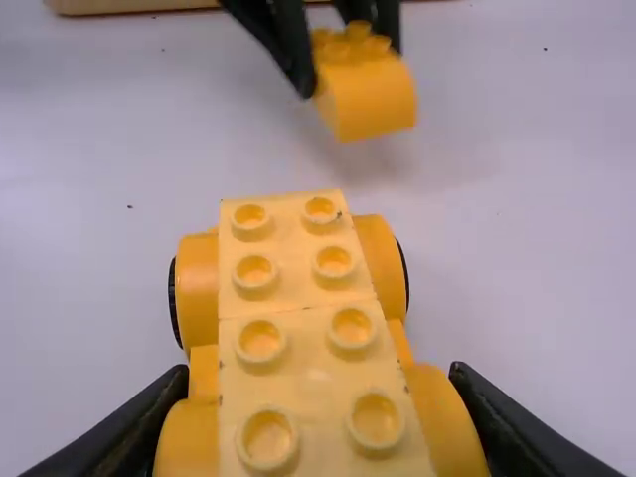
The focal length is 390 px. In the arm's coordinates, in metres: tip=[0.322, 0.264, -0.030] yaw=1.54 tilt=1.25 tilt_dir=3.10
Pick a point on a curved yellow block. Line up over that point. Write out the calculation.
Curved yellow block: pixel (451, 436)
Spot straight below the gripper: (322, 386)
Error right in the picture ≈ 0.023 m
Error up in the picture ≈ -0.019 m
Picture right, in the arm's axes = (cos(yaw), sin(yaw)) = (cos(1.54), sin(1.54)) = (0.031, 1.000)
Picture up, in the arm's axes = (-sin(yaw), cos(yaw)) = (-1.000, 0.031)
Move = error right × picture right + error up × picture up = 0.023 × (0.031, 1.000) + (-0.019) × (-1.000, 0.031) = (0.020, 0.022) m
Target = tip + move = (0.322, 0.264) + (0.020, 0.022) = (0.342, 0.286) m
Length of the move = √(0.020² + 0.022²) = 0.030 m
Lined up already (within 0.02 m)? 0.030 ≥ 0.02, so no
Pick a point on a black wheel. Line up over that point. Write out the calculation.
Black wheel: pixel (171, 273)
Spot straight below the gripper: (322, 386)
Error right in the picture ≈ -0.038 m
Error up in the picture ≈ 0.022 m
Picture right, in the arm's axes = (cos(yaw), sin(yaw)) = (cos(1.54), sin(1.54)) = (0.031, 1.000)
Picture up, in the arm's axes = (-sin(yaw), cos(yaw)) = (-1.000, 0.031)
Move = error right × picture right + error up × picture up = -0.038 × (0.031, 1.000) + 0.022 × (-1.000, 0.031) = (-0.023, -0.037) m
Target = tip + move = (0.322, 0.264) + (-0.023, -0.037) = (0.299, 0.227) m
Length of the move = √((-0.023)² + (-0.037)²) = 0.044 m
Lined up already (within 0.02 m)? 0.044 ≥ 0.02, so no
